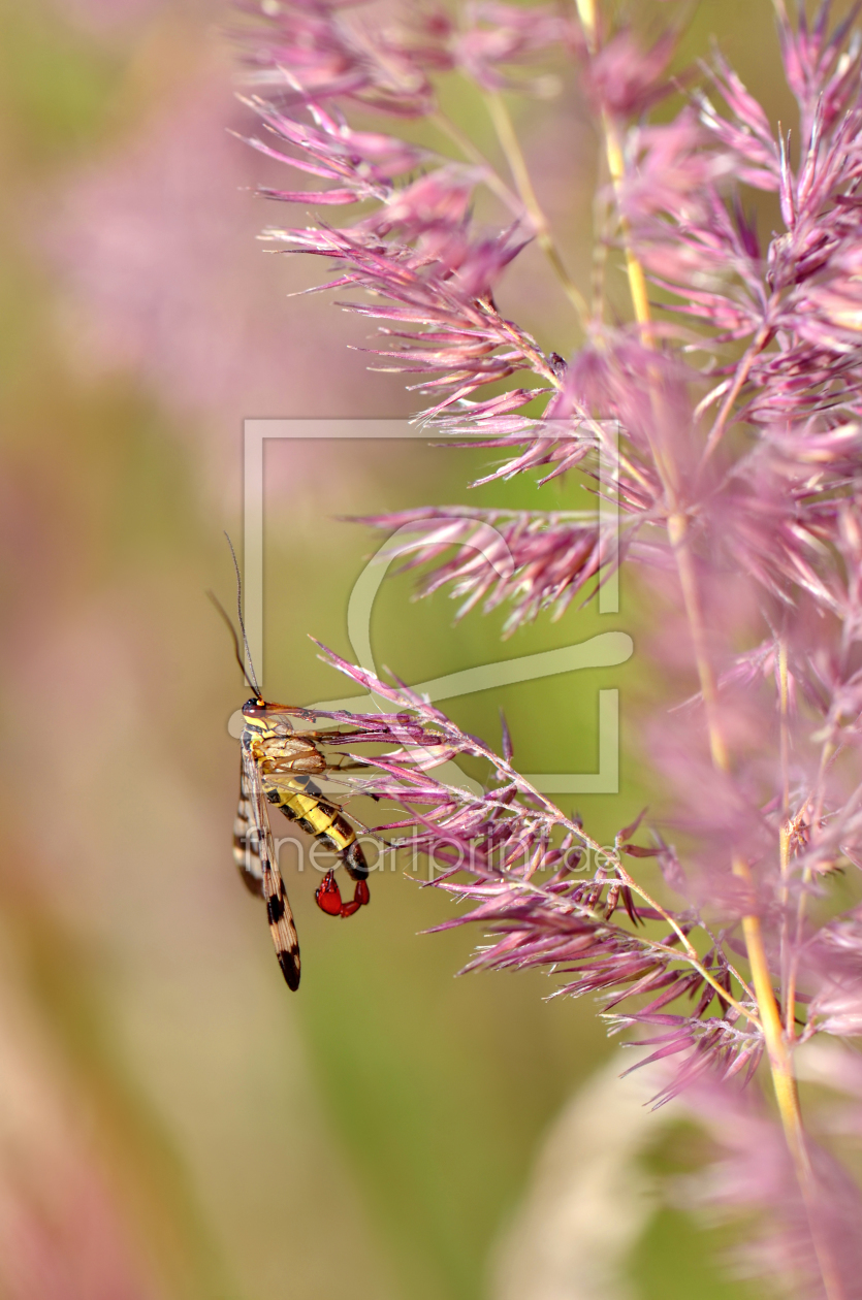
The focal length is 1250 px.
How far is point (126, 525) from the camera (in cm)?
9.2
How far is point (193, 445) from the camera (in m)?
0.089
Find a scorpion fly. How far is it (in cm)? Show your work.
Pixel: (298, 800)
Edges: (228, 539), (298, 986)
Size in the image = sqrt((298 - 228)^2 + (986 - 539)^2) = 452 px
True size ≈ 2.6 cm
Depth = focal length * true size / size in the image = 1250 * 2.6 / 452 = 7.2 cm
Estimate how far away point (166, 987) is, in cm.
9.0
